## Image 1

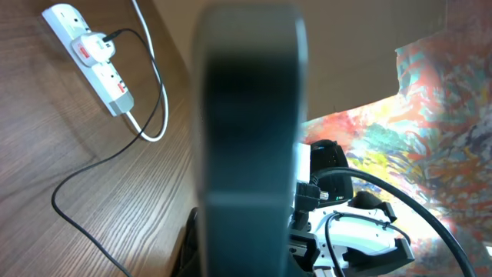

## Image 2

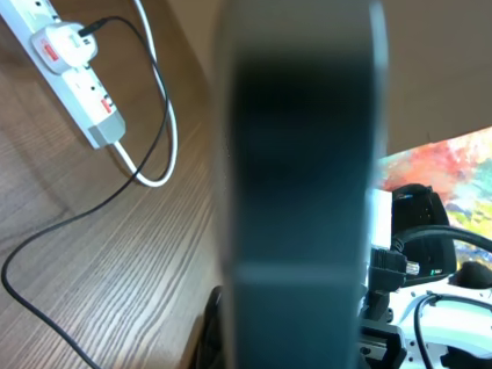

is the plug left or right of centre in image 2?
left

